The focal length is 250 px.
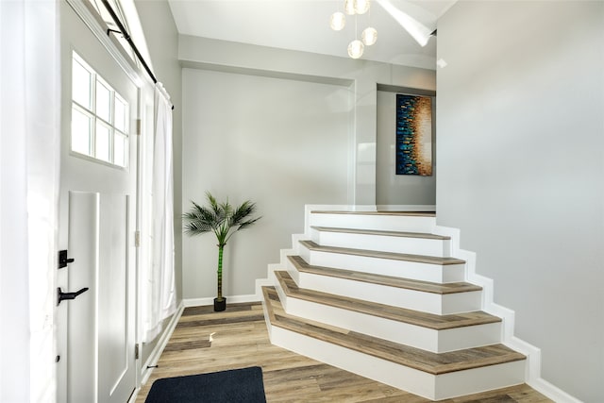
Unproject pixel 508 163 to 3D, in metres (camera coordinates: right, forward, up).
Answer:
(1.56, 1.93, 0.29)

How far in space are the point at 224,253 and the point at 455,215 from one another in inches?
101

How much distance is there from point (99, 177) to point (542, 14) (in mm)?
2900

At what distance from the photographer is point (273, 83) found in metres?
3.34

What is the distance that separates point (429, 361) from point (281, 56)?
135 inches

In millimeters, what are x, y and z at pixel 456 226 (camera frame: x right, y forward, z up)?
(1445, 2387, -239)

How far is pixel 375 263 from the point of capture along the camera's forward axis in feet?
7.75

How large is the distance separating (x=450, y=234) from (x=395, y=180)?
1.50 m

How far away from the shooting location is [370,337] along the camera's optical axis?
1.98 m

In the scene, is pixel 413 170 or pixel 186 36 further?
pixel 413 170

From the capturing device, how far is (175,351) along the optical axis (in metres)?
2.15

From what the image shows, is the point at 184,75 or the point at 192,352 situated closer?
the point at 192,352

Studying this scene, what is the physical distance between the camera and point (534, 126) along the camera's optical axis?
1.75 m

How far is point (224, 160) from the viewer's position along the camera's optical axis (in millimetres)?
3189

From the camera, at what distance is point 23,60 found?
22.8 inches

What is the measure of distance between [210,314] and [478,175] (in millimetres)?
3002

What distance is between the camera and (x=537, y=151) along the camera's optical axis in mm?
1731

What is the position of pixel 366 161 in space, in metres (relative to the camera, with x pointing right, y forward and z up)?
(0.89, 3.53, 0.55)

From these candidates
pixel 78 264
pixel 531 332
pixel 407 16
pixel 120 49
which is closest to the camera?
pixel 78 264

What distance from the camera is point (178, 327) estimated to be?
8.34 ft

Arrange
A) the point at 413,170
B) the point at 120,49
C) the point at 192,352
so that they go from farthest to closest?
1. the point at 413,170
2. the point at 192,352
3. the point at 120,49

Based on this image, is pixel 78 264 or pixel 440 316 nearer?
pixel 78 264

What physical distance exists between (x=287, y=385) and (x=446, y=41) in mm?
3313
